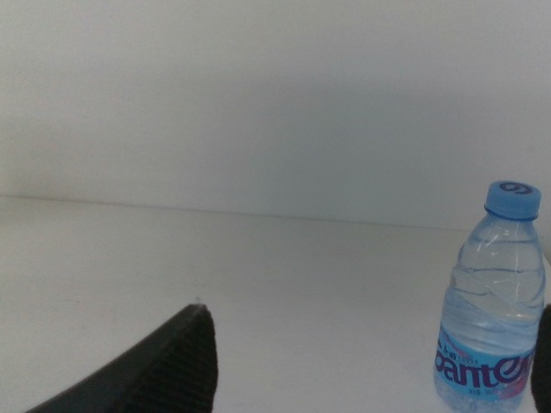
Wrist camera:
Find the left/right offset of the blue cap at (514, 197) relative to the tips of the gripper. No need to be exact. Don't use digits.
four inches to the right
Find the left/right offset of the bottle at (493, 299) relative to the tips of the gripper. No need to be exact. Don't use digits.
three inches to the right
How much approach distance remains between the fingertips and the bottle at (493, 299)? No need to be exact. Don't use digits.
seven inches
